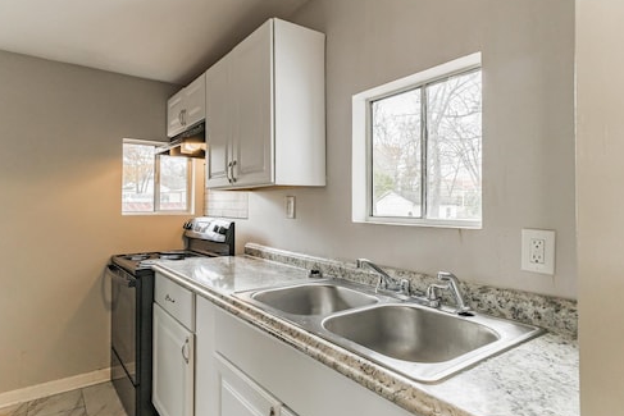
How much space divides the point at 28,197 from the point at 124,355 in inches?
49.3

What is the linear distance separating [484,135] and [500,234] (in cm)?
32

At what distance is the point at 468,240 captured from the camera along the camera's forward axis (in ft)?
4.17

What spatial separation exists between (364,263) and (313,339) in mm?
609

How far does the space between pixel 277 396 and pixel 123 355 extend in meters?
1.67

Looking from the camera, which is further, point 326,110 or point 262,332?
point 326,110

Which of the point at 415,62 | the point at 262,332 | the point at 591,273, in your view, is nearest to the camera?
the point at 591,273

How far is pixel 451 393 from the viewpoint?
2.22 ft

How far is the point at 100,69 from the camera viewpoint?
256 centimetres

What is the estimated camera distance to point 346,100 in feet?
5.60

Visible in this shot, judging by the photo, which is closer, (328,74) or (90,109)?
(328,74)

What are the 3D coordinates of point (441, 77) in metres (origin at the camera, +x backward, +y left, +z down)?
(-1.43, -0.48, -0.49)

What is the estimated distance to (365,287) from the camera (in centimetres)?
154

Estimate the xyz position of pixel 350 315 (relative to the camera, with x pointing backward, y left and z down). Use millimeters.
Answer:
(-1195, -120, 352)

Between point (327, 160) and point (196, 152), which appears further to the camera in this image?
point (196, 152)

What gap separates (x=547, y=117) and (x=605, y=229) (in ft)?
2.44

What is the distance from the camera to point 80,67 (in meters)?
2.48

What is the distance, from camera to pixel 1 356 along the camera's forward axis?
7.09 ft

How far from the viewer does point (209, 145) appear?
222 centimetres

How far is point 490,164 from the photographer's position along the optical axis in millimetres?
1215

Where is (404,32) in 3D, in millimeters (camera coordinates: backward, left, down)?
(-1468, -351, -683)

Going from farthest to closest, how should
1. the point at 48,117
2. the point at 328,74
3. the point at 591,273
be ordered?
the point at 48,117 > the point at 328,74 > the point at 591,273

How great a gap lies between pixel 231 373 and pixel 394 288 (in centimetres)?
69
